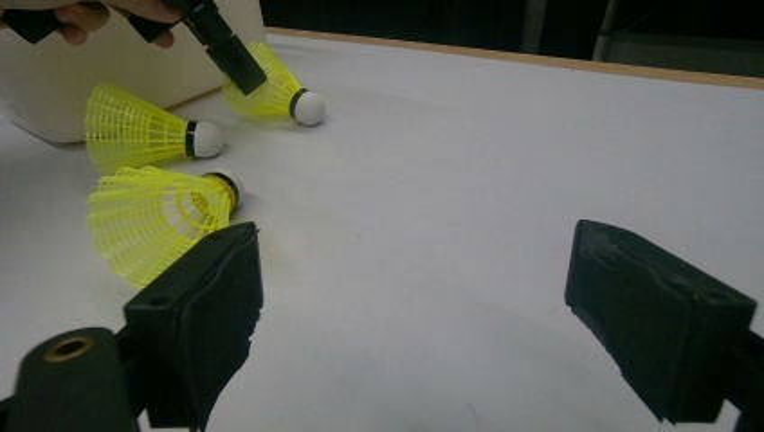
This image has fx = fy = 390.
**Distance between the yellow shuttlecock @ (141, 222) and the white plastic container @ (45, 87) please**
about 19.9 cm

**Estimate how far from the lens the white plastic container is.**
about 29.5 cm

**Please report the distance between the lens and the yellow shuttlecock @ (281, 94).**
about 32.6 cm

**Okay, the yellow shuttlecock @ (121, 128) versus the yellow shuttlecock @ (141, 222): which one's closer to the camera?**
the yellow shuttlecock @ (141, 222)

